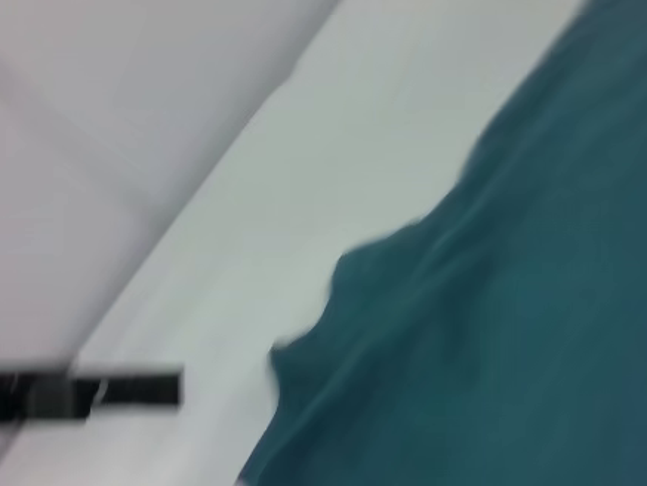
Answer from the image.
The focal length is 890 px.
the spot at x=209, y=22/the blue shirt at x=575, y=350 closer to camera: blue shirt at x=575, y=350
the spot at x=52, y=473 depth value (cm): 69.3
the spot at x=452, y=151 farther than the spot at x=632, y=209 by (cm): 15.2
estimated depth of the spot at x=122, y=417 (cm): 66.7
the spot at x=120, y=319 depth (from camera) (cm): 78.5
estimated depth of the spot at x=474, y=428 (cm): 40.2
